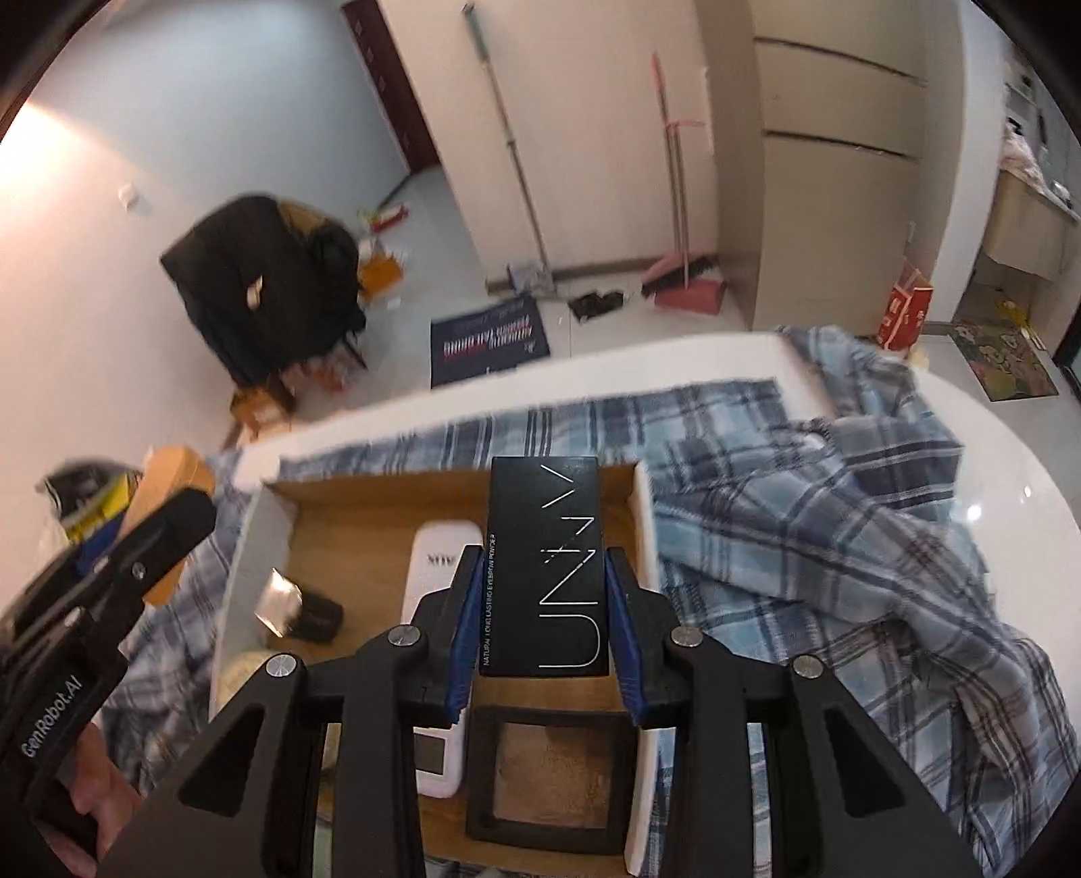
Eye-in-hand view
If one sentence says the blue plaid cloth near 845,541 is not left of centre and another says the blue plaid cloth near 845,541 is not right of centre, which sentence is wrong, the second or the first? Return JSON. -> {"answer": "the second"}
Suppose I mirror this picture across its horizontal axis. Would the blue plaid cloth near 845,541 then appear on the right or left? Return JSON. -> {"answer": "right"}
